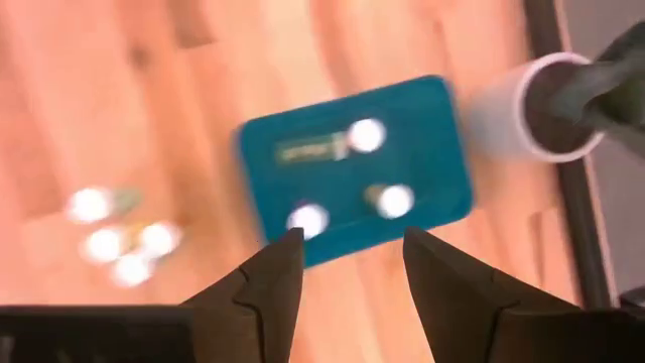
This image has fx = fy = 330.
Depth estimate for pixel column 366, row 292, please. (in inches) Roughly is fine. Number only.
14
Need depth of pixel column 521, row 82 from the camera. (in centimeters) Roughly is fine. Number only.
28
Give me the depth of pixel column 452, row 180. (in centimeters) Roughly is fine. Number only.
29
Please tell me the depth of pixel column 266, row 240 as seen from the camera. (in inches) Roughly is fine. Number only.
11
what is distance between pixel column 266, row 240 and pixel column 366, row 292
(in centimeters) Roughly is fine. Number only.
13
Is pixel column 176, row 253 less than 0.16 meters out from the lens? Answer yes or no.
No.
